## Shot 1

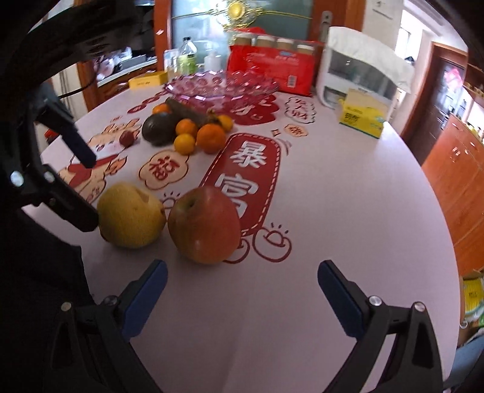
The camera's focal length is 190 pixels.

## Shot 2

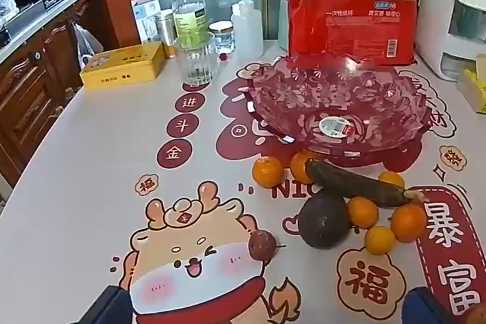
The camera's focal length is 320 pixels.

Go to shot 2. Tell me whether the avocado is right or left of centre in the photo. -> Right
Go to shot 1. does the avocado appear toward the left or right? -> Left
